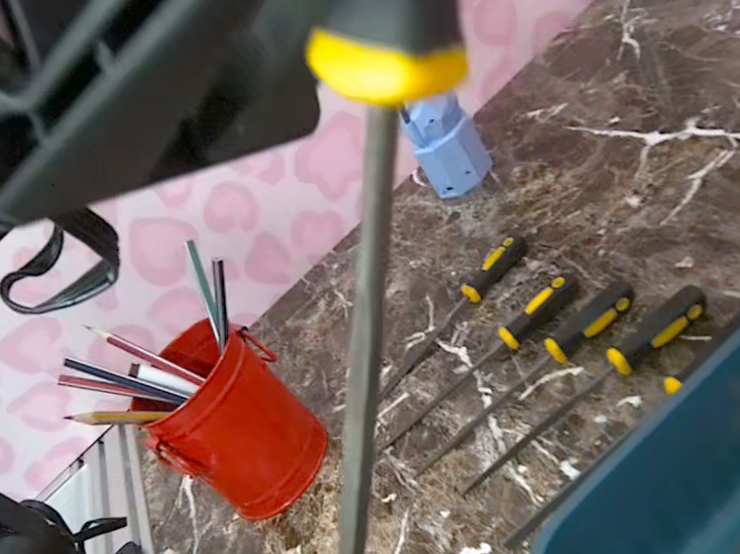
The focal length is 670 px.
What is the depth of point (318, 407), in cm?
55.4
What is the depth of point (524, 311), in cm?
45.8
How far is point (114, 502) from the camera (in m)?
0.649
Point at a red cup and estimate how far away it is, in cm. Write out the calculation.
Pixel: (245, 439)
Endpoints: (186, 475), (274, 375)
Apparent span = sqrt((274 - 186)^2 + (475 - 375)^2) = 133 px
Physical span ≈ 8.8 cm
Distance = focal length * physical span / apparent span = 670 * 8.8 / 133 = 44.3 cm
